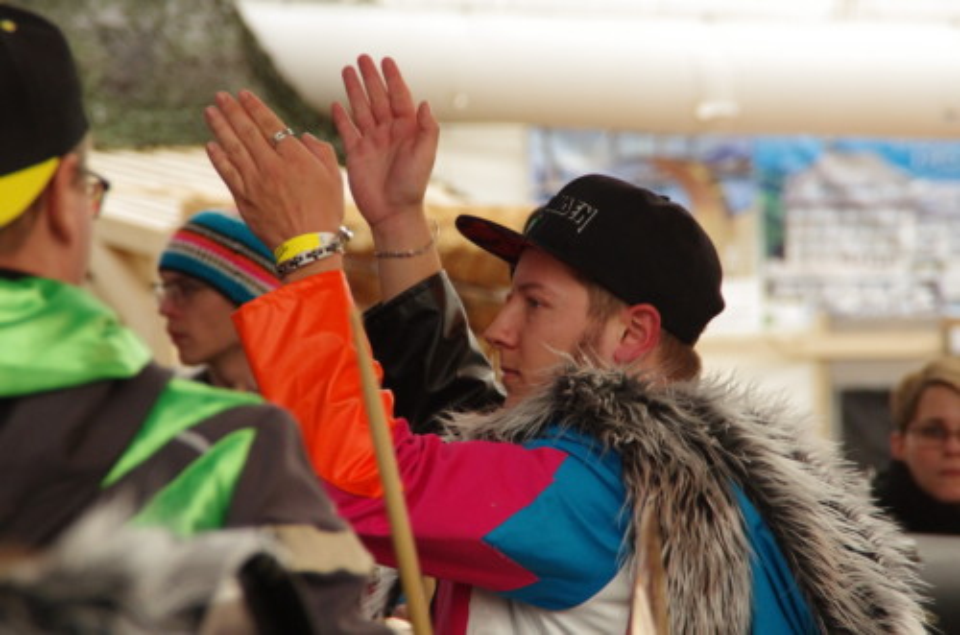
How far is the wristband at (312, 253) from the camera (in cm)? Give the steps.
Opposite edges: (274, 263), (352, 231)
True span: about 8.7 cm
Apparent span = sqrt((352 - 274)^2 + (263 - 231)^2) = 84 px
Focal length: about 7890 px
Distance from the camera = focal length * true span / apparent span = 7890 * 8.7 / 84 = 817.2 cm
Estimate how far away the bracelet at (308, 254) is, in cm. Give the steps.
Opposite edges: (274, 263), (352, 231)
True span: about 8.7 cm
Apparent span = sqrt((352 - 274)^2 + (263 - 231)^2) = 84 px
Distance from the camera = focal length * true span / apparent span = 7890 * 8.7 / 84 = 817.2 cm
